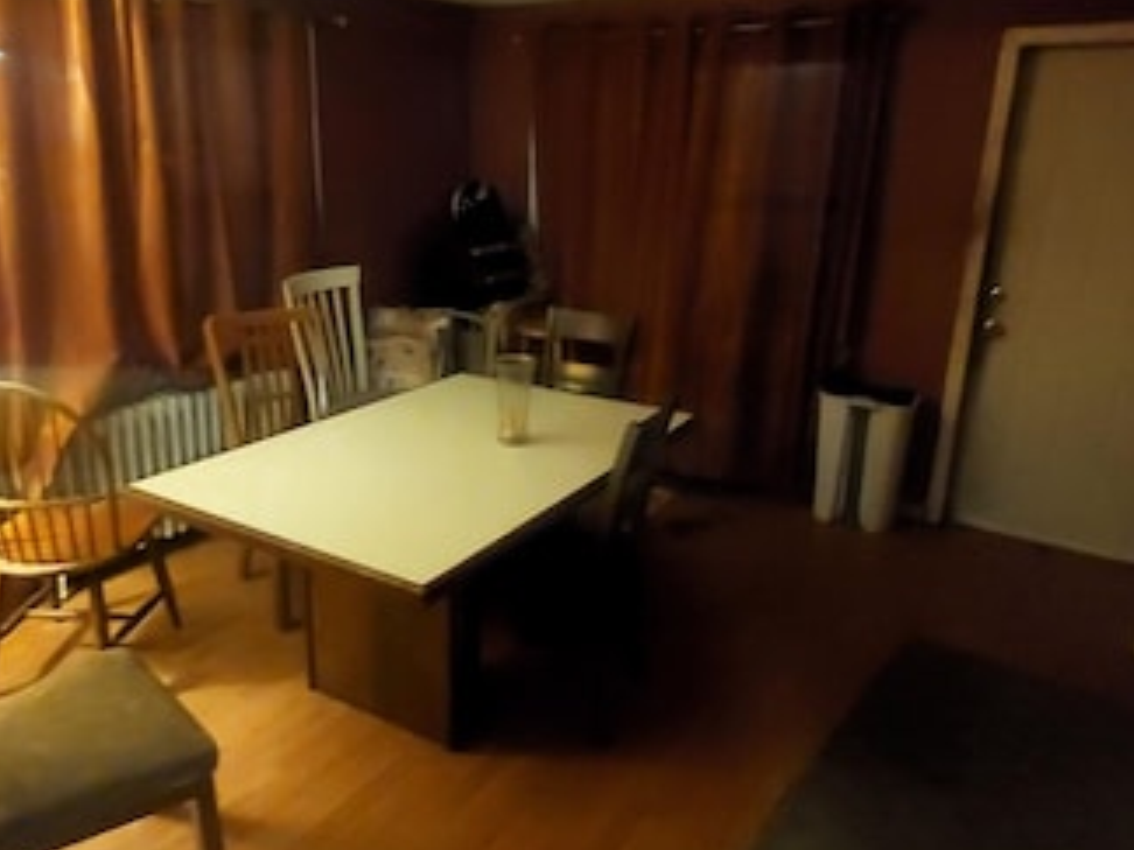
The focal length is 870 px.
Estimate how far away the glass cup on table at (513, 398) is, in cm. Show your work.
Endpoints: (515, 352), (515, 445)
Physical span ≈ 26.9 cm
Span in the image = 445 - 352 = 93 px
Depth = focal length * physical span / span in the image = 870 * 26.9 / 93 = 251.6 cm
